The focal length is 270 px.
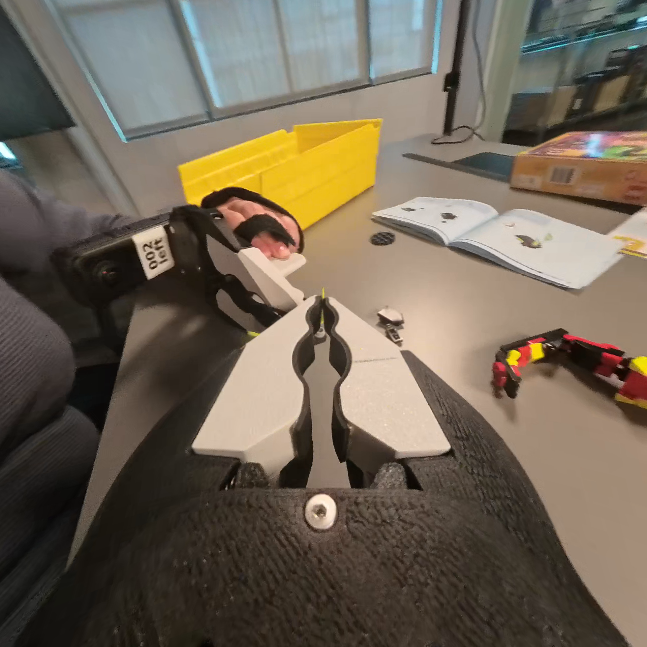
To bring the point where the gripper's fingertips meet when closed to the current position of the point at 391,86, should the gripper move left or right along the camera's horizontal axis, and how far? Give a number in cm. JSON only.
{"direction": "right", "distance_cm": 65.8}

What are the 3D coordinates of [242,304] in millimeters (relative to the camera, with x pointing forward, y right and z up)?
(215, -64, 15)

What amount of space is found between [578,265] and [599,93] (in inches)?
167.84

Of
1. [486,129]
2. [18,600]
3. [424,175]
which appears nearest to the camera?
[18,600]

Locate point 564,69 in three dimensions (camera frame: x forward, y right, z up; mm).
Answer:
(2722, 2417, 2543)

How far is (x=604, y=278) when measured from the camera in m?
0.245

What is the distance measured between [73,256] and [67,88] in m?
2.813

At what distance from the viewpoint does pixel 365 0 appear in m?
2.242

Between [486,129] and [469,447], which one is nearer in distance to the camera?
[469,447]

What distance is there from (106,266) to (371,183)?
458mm

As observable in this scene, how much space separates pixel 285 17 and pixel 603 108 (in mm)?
3331

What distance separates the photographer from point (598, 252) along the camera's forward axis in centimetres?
26.7

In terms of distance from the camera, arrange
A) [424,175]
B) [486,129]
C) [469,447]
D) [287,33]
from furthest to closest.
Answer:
[486,129], [287,33], [424,175], [469,447]

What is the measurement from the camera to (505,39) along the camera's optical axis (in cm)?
240.1

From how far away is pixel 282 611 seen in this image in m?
0.039

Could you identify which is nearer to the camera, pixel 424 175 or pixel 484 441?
pixel 484 441

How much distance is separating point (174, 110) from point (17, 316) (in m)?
2.769

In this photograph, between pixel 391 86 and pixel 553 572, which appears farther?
pixel 391 86

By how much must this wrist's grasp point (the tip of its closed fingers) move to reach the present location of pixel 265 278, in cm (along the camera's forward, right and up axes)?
(2.2, -3.7, 1.5)

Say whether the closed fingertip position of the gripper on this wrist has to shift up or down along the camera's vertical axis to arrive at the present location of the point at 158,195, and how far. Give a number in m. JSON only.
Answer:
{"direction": "up", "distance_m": 1.113}

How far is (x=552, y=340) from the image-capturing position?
0.185 meters

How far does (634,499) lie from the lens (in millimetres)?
132

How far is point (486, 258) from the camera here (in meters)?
0.292

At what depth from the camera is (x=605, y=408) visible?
0.165 meters

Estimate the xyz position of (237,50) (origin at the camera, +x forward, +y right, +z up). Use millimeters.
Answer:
(2132, -674, 2148)

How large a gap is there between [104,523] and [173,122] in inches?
118.12

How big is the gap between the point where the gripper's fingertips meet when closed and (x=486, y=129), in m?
3.791
